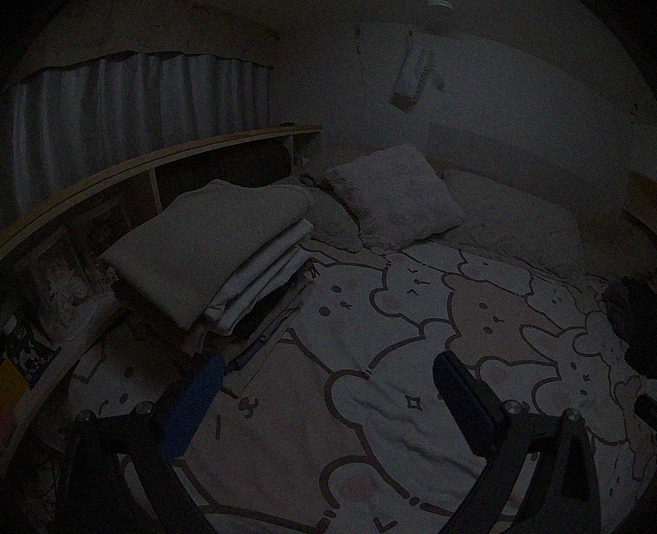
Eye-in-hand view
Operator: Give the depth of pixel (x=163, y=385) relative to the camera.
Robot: 313 mm
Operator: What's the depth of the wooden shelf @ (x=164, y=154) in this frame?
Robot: 425 mm
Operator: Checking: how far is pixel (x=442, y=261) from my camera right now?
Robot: 697 mm
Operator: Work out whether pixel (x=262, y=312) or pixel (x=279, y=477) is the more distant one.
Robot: pixel (x=262, y=312)
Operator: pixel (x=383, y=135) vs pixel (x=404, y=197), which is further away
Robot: pixel (x=383, y=135)
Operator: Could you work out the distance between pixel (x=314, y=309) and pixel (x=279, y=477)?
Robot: 335 mm
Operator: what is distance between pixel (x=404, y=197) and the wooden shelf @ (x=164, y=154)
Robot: 663 mm
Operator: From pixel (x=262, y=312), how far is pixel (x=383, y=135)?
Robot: 1127 mm
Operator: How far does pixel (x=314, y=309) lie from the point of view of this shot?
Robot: 516 mm
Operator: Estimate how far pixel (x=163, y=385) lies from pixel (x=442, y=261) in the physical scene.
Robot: 748 mm
